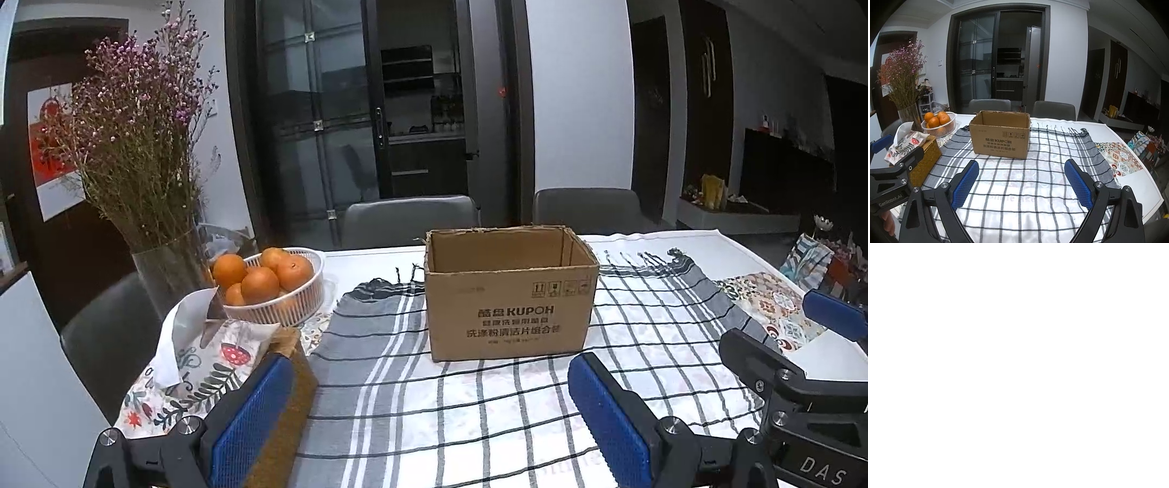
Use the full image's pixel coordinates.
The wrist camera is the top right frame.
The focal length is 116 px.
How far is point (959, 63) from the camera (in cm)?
144.5
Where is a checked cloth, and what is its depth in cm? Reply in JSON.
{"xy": [1038, 187], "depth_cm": 35.6}
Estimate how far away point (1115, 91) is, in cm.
208.6
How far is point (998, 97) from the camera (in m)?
3.53
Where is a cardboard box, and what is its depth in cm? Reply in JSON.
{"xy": [1000, 134], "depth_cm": 41.8}
